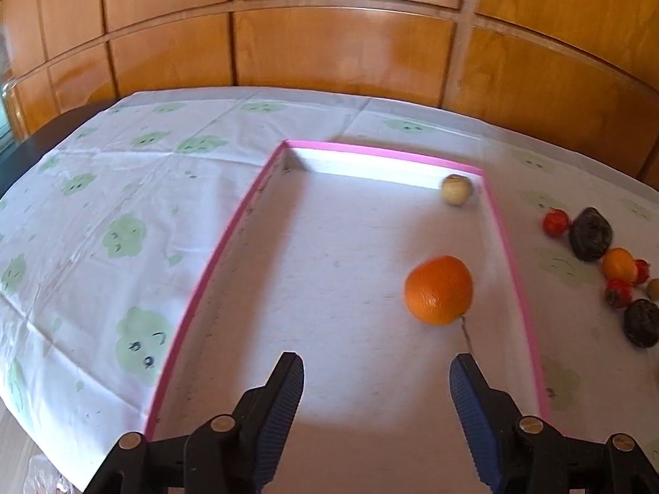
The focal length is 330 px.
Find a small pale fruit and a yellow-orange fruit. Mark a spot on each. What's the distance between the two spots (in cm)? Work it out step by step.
Small pale fruit: pixel (456, 189), depth ≈ 27.2 cm
Yellow-orange fruit: pixel (620, 266), depth ≈ 23.9 cm
Difference across the image ≈ 16.6 cm
Depth difference = 27.2 - 23.9 = 3.3 cm
Distance = sqrt(difference across the image^2 + depth difference^2) = sqrt(16.6^2 + 3.3^2) = 16.9 cm
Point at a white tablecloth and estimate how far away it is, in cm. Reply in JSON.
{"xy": [109, 199], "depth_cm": 25.9}
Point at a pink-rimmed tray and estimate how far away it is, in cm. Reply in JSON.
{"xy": [507, 266], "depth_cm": 20.9}
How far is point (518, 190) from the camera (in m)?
0.328
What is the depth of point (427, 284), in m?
0.177
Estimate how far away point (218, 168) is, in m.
0.293
